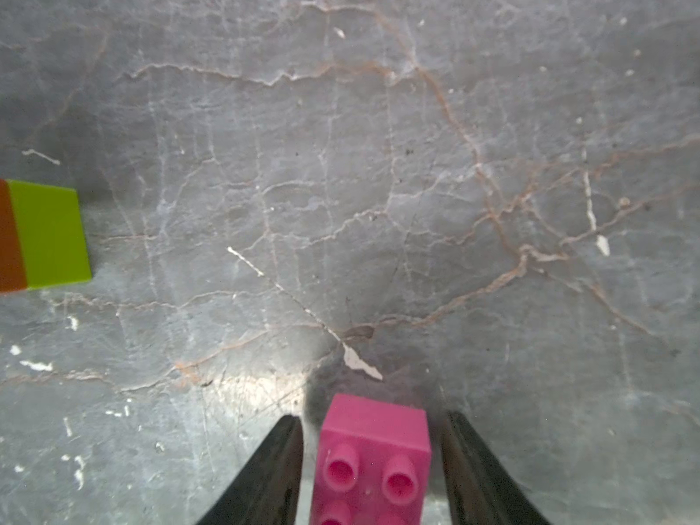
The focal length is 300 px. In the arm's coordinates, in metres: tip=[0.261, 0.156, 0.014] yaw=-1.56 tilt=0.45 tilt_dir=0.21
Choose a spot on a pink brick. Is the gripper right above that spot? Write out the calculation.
Pink brick: pixel (374, 453)
Going straight down, the gripper lands at: (373, 428)
Offset right in the picture ≈ 0.002 m
Offset up in the picture ≈ 0.000 m
Picture right, in the arm's axes = (cos(yaw), sin(yaw)) = (cos(-1.56), sin(-1.56)) = (0.011, -1.000)
Picture up, in the arm's axes = (-sin(yaw), cos(yaw)) = (1.000, 0.011)
Move = offset right × picture right + offset up × picture up = 0.002 × (0.011, -1.000) + 0.000 × (1.000, 0.011) = (0.000, -0.002) m
Goal = tip + move = (0.261, 0.156) + (0.000, -0.002) = (0.261, 0.154) m
Length of the move = √(0.000² + (-0.002)²) = 0.002 m
Lined up (within 0.02 m)? 0.002 < 0.02, so yes
